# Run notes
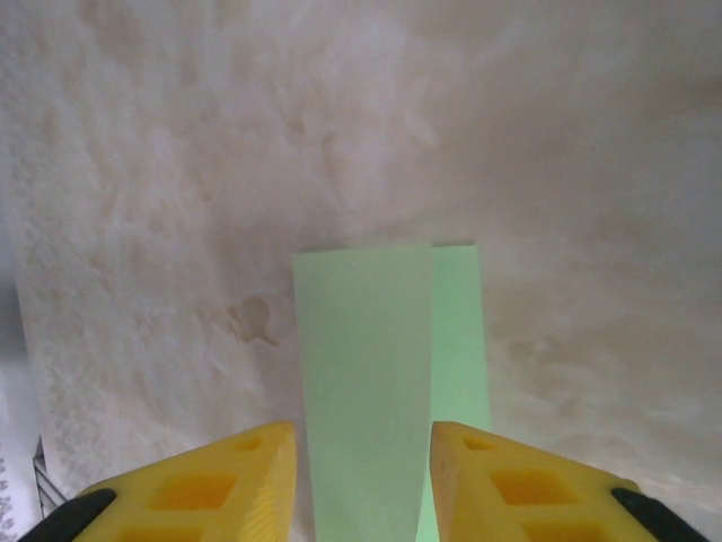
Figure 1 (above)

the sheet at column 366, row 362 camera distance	195 millimetres.
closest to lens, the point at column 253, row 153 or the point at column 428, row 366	The point at column 428, row 366.
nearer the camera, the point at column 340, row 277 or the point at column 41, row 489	The point at column 340, row 277.
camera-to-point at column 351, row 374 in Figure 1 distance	203 millimetres.
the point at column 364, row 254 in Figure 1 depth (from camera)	189 millimetres.
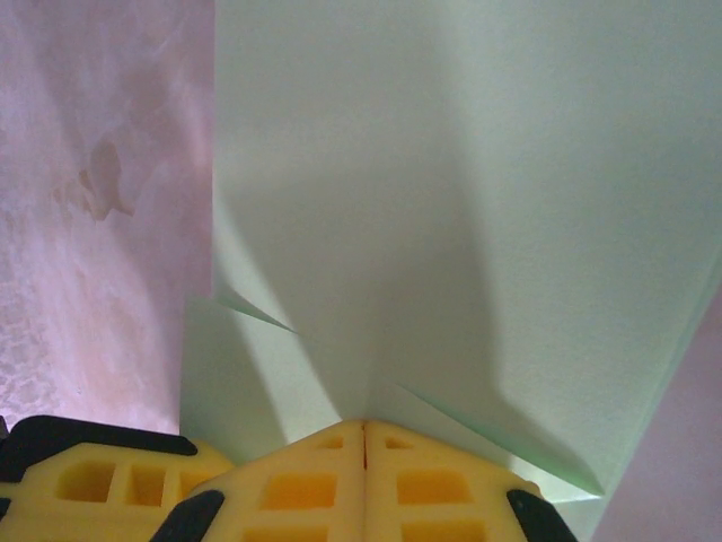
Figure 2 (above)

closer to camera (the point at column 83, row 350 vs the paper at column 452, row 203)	The paper at column 452, row 203.
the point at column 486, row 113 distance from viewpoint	63 millimetres.
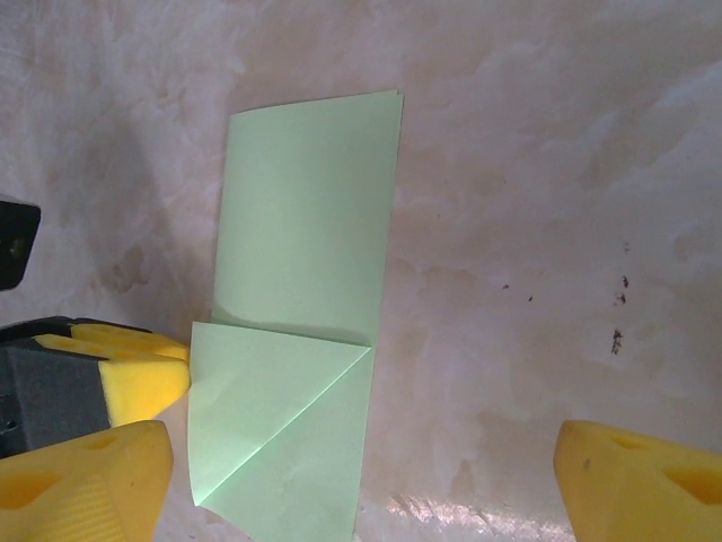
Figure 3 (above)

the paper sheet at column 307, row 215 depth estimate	188 millimetres.
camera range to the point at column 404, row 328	158 millimetres.
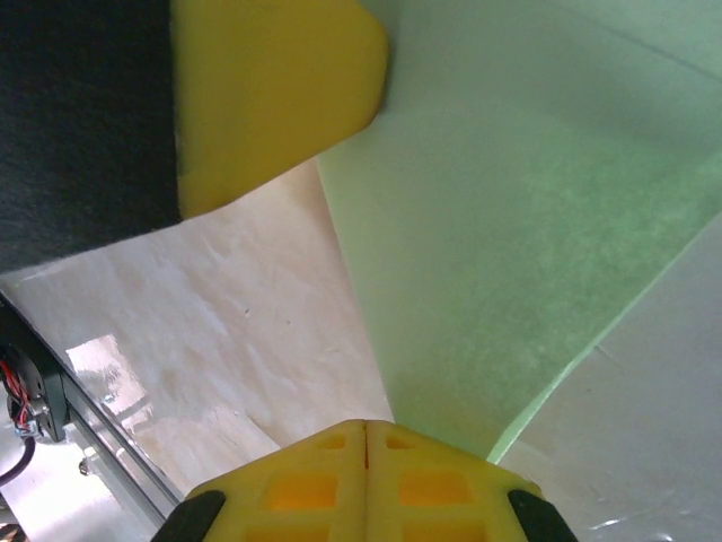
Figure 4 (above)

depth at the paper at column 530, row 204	66 millimetres.
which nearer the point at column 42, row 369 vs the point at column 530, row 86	The point at column 530, row 86.
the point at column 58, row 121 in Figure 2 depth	176 millimetres.
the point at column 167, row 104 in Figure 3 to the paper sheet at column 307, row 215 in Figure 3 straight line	135 millimetres.
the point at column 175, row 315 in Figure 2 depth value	141 millimetres.
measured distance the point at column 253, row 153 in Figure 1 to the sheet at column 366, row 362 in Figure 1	121 millimetres.
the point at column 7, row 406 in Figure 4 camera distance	382 millimetres.
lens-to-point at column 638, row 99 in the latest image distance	54 millimetres.
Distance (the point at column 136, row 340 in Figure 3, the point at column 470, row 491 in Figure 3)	172 millimetres.
